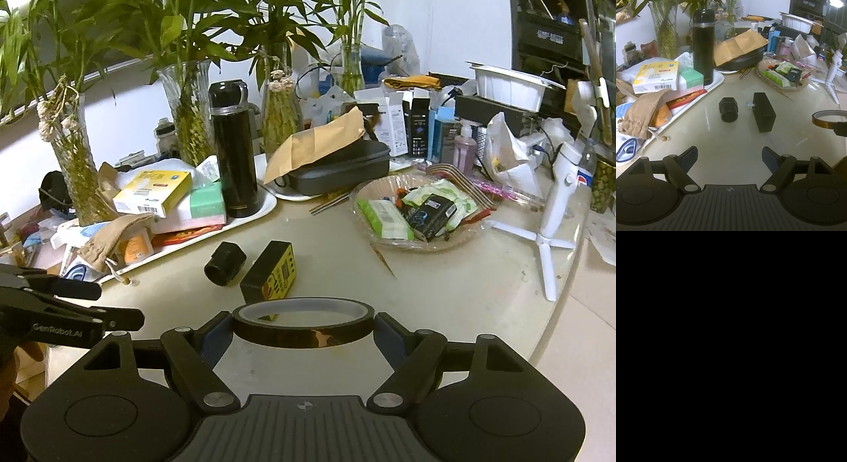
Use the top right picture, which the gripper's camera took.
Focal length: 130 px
- How long would a straight line from the black-and-yellow rectangular charger block seen at column 764, row 112 to the black cylindrical adapter seen at column 729, row 112 be in millimetres? Reply in plain English.
- Around 76 mm.
- Would you say point column 722, row 23 is behind the black cylindrical adapter seen at column 729, row 112, depth-wise, from the camera's view?
- yep
- Please determine how far apart point column 617, row 101 and point column 722, row 114 are. Report lengths in millimetres. Reply in plain English.
- That's roughly 333 mm.
- Point column 644, row 30 is how far from point column 743, row 181 in millimetres? Reply in plain English.
- Best guess: 927 mm.
- Tell me the distance from the camera to point column 812, row 33. Report lengths in millimetres. Reply in plain English.
- It's about 938 mm away.
- Out of the black-and-yellow rectangular charger block seen at column 764, row 112 and point column 743, row 181, which one is the farther away? Reply in plain English.
- It would be the black-and-yellow rectangular charger block seen at column 764, row 112.
- Let me know the depth of point column 722, row 114. Report lengths in millimetres. Reply in plain English.
- Close to 291 mm.
